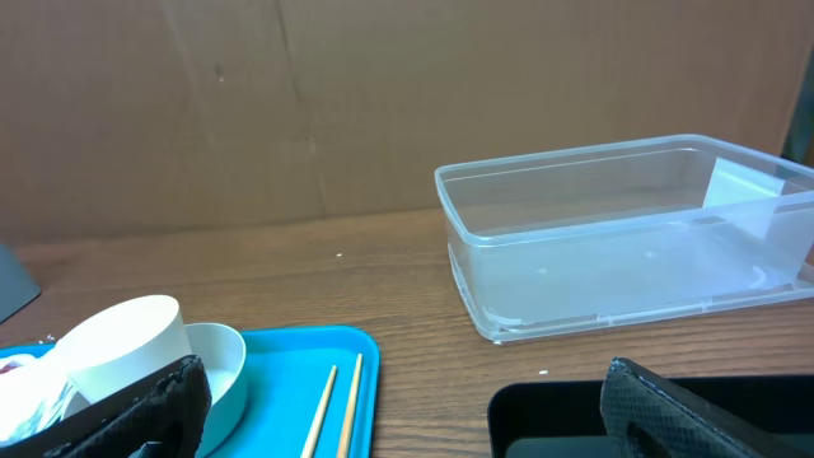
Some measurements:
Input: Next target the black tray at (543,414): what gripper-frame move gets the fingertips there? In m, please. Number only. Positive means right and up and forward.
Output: [+0.090, -0.148, +0.119]
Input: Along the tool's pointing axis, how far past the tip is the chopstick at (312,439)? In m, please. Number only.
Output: 0.127
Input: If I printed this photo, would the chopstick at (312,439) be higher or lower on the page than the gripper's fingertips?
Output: lower
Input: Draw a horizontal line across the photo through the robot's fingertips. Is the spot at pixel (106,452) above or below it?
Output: below
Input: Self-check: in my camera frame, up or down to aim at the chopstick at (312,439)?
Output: down
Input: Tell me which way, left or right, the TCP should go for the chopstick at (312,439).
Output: left
